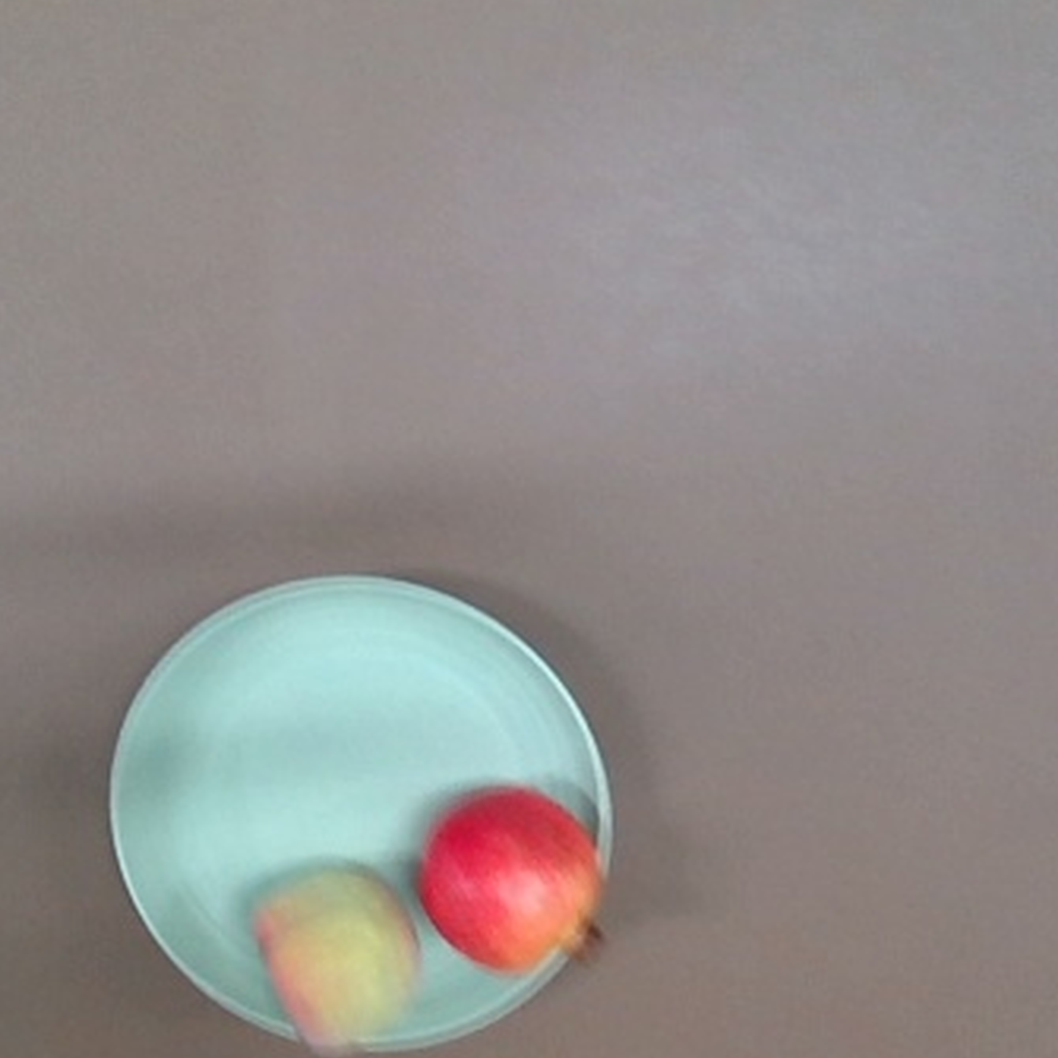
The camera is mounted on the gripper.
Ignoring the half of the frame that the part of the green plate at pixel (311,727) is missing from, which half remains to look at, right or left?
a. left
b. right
a
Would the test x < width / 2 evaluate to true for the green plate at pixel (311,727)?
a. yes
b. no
a
